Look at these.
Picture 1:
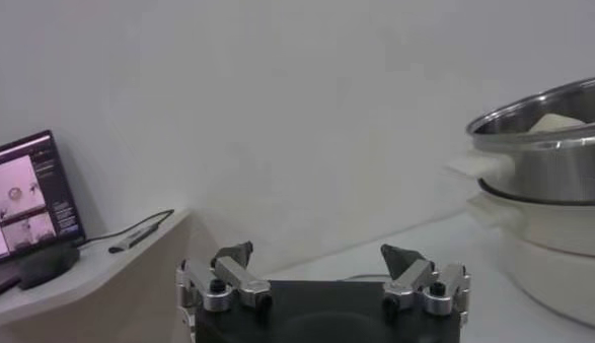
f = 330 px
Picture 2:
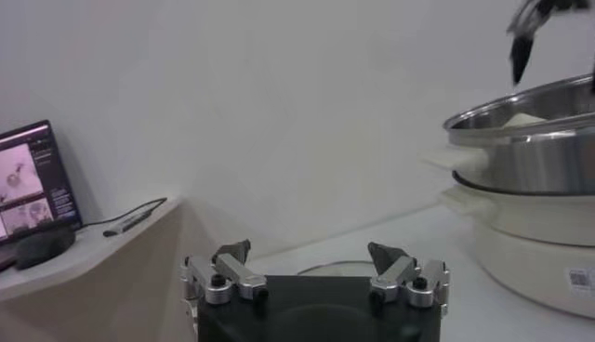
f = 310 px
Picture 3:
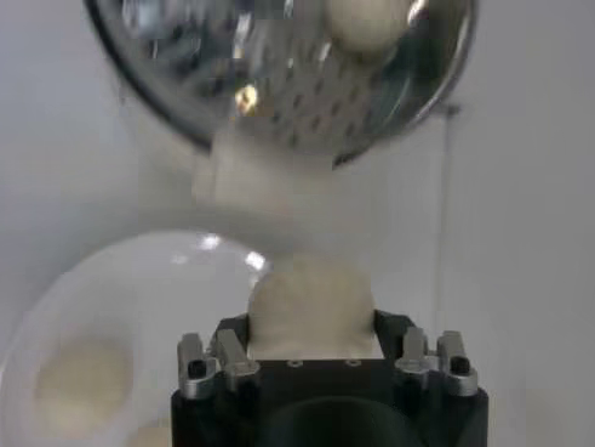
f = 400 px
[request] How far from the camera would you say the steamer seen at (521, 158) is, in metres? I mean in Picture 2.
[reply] 0.307m
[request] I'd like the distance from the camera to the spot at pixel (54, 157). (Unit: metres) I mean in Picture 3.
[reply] 0.394m
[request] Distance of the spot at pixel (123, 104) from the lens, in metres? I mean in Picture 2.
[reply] 0.681m
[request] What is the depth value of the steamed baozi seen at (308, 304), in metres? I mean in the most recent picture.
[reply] 0.220m
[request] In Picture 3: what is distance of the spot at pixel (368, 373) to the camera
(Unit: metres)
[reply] 0.153m
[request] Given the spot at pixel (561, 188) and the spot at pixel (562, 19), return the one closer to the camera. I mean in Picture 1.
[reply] The spot at pixel (561, 188)
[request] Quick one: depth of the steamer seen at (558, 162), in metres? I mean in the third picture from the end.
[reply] 0.301m
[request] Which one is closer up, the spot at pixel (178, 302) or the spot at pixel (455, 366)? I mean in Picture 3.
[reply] The spot at pixel (455, 366)
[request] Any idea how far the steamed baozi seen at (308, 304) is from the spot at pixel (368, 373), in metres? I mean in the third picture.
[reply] 0.072m
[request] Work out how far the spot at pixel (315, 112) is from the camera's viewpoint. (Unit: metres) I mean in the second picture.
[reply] 0.687m
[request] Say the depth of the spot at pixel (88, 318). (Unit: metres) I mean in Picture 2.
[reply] 0.776m
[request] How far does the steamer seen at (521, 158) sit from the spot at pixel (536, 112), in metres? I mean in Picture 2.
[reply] 0.230m
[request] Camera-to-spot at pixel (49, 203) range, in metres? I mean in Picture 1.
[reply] 0.724m
